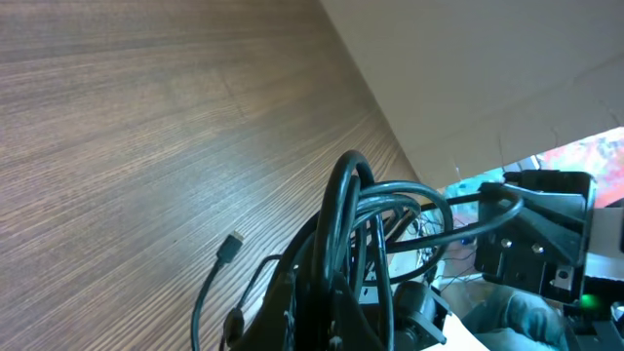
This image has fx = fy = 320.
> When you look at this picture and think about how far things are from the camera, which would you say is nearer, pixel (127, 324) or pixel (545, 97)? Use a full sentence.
Of pixel (127, 324) and pixel (545, 97), the one in front from the camera's view is pixel (127, 324).
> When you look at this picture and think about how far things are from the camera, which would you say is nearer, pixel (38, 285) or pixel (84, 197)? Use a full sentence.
Of pixel (38, 285) and pixel (84, 197), the one in front from the camera's view is pixel (38, 285).
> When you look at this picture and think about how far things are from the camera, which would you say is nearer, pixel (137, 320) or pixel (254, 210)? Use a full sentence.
Of pixel (137, 320) and pixel (254, 210), the one in front from the camera's view is pixel (137, 320).
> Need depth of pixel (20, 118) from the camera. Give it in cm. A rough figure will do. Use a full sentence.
From the viewpoint of this photo, pixel (20, 118) is 31 cm away.
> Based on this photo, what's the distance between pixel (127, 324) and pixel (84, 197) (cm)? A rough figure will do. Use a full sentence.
The straight-line distance between pixel (127, 324) and pixel (84, 197) is 14 cm.
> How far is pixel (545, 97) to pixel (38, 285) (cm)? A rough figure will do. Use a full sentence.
From pixel (545, 97) to pixel (38, 285) it is 94 cm.
